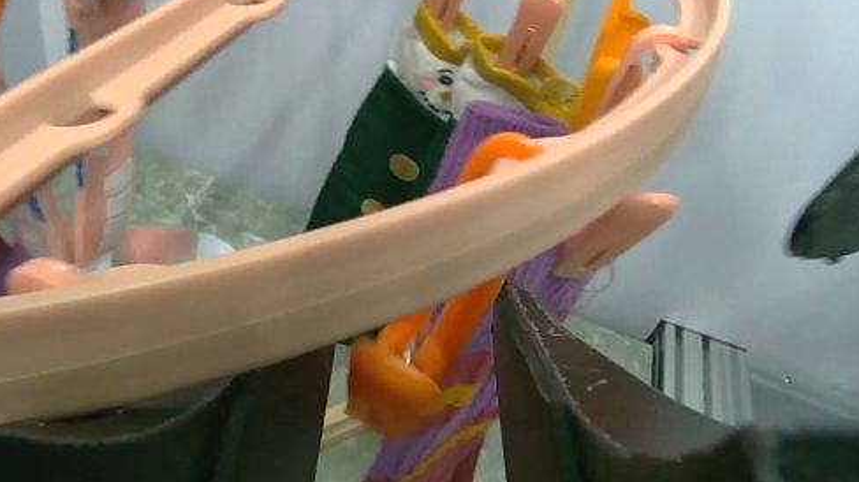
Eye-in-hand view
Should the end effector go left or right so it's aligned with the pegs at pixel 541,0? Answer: right
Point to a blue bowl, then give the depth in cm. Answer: not in frame
